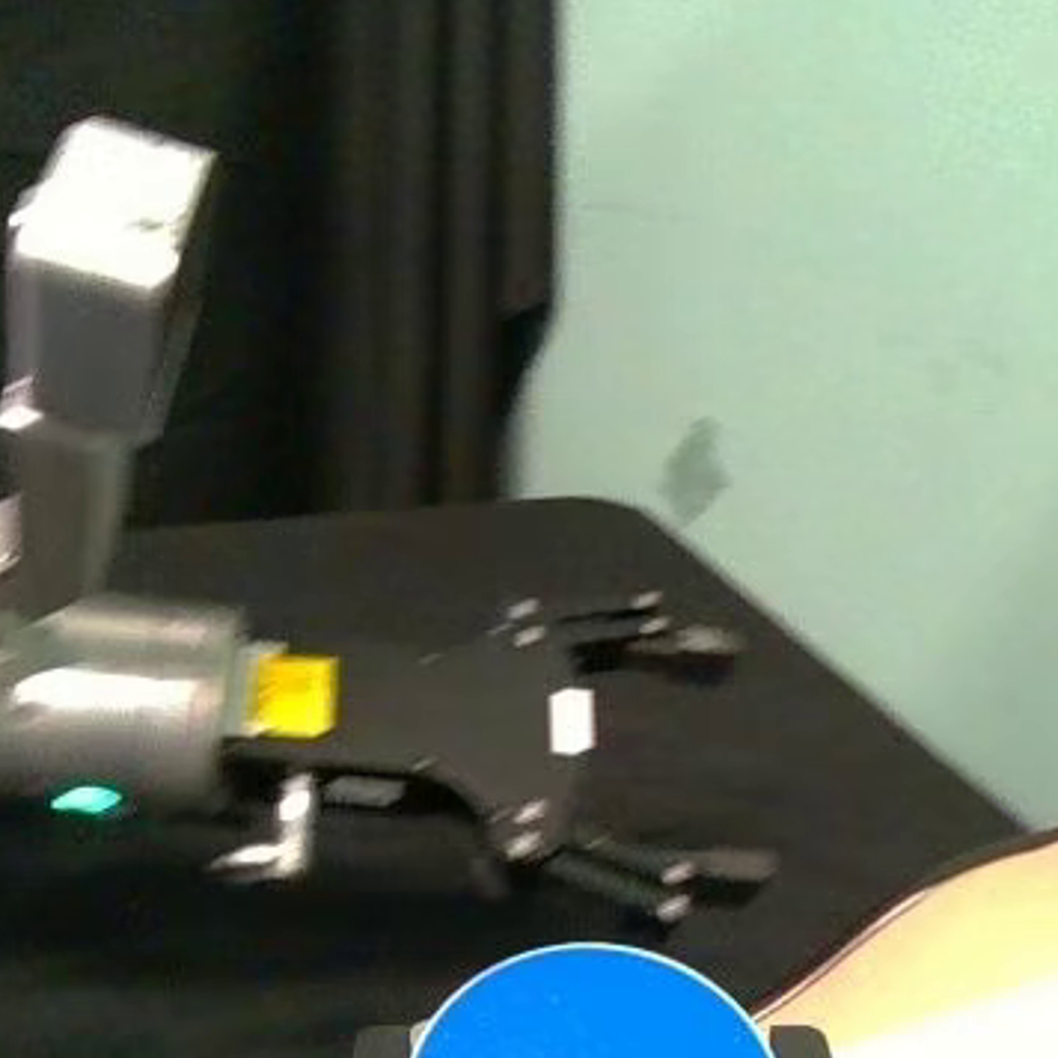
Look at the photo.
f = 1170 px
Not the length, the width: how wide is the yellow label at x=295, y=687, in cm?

2.1

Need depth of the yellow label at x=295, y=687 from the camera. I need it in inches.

12.4

